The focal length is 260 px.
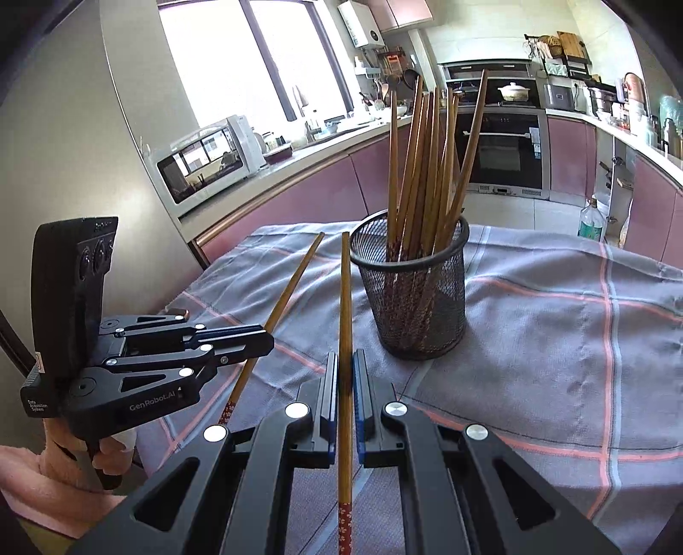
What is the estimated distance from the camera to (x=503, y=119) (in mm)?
1398

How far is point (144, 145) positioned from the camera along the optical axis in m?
0.663

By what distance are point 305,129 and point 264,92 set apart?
434 millimetres

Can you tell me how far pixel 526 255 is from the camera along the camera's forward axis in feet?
0.780

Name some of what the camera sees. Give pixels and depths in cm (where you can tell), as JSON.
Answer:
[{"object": "mesh holder", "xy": [416, 295]}, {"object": "checked cloth", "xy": [555, 342], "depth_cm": 16.3}]

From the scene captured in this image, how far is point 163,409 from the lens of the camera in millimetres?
95

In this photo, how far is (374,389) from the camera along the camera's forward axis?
0.304 feet

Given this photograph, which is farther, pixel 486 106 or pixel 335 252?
pixel 486 106

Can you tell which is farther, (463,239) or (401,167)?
(401,167)

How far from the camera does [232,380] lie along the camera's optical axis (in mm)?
247

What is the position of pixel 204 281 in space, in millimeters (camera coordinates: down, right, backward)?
(-27, -261, -445)

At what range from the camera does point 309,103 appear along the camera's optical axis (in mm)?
1130

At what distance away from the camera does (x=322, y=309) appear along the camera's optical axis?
288 millimetres

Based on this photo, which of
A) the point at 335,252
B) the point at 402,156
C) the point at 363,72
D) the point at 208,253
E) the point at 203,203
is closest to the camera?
the point at 335,252

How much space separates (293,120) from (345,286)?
70.81 inches

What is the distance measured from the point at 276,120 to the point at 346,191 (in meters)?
0.939

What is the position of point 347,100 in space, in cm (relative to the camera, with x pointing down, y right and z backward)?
(-171.5, 3.8, -183.7)

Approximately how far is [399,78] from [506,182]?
1.426m
